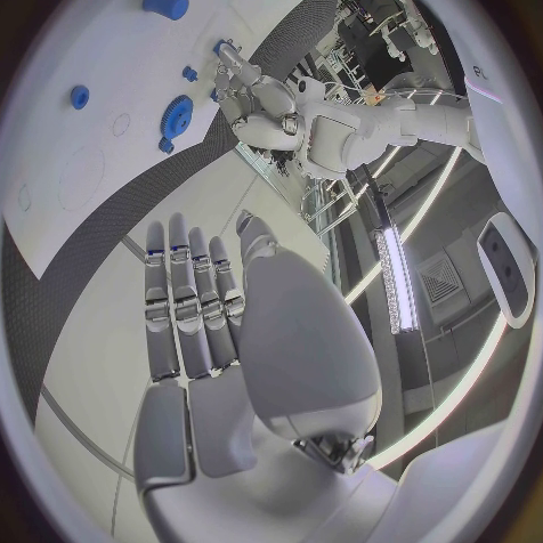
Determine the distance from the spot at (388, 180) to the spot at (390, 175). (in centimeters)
15 centimeters
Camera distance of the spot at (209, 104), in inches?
9 inches
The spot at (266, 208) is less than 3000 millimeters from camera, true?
yes
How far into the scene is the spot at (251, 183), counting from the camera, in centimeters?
130 centimeters
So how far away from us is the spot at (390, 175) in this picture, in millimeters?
3141 millimeters
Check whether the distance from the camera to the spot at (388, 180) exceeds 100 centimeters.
yes
